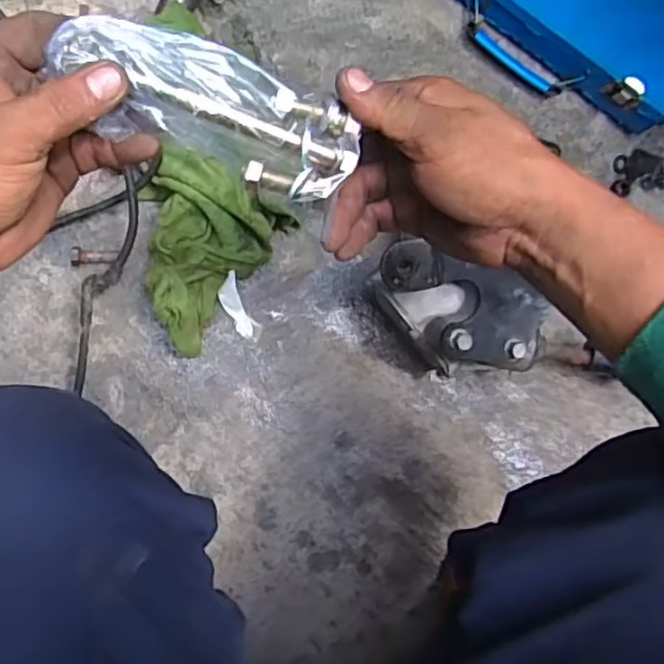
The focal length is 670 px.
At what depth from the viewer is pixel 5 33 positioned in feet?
0.93

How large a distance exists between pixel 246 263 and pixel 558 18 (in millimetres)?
391

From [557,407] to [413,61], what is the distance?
38.3 centimetres

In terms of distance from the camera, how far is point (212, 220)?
1.929 feet

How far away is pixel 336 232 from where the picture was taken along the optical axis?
0.35 metres

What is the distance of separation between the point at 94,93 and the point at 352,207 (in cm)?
14.4

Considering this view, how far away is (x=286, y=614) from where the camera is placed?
2.134 feet

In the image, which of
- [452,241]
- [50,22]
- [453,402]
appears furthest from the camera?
[453,402]

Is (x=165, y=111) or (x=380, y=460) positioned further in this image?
(x=380, y=460)

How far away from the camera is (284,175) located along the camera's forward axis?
1.088 feet

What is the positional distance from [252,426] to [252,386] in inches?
1.52

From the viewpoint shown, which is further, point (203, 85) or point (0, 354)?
point (0, 354)

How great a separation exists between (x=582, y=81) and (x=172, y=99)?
1.763ft

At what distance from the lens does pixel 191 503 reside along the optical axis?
334mm

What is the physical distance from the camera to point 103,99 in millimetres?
283

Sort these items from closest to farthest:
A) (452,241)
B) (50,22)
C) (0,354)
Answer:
(50,22), (452,241), (0,354)

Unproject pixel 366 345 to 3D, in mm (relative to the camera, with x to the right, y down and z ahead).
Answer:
(33, 12, 676)

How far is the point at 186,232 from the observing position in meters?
0.60

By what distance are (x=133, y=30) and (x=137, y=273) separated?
36.2 centimetres

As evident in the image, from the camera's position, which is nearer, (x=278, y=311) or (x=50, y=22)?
(x=50, y=22)

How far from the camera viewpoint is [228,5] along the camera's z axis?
2.186 feet

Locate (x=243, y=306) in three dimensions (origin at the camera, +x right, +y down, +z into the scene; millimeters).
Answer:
(-88, -26, 654)

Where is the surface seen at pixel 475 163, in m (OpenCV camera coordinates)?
(0.065, -0.077, 0.307)
